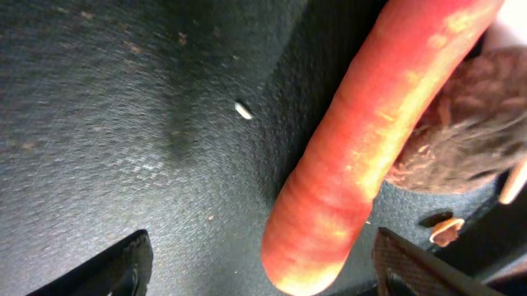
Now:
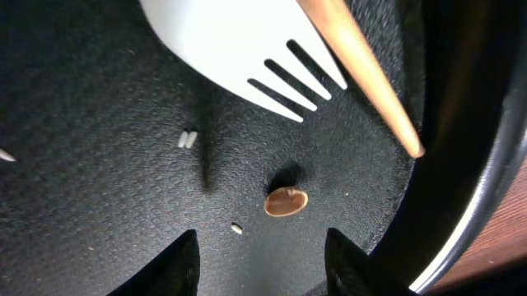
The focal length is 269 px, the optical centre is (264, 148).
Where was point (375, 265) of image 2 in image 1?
on the gripper
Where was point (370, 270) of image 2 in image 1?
on the gripper
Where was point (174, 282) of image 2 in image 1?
on the gripper
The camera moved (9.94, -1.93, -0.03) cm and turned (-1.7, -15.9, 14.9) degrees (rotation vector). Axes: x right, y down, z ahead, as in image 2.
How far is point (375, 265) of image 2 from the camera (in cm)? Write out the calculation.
Same point in image 1: it moves with the camera, so can't triangulate
Depth by eye ≈ 6.7 cm
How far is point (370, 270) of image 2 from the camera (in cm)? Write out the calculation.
Same point in image 1: it moves with the camera, so can't triangulate
Depth by eye ≈ 6.4 cm
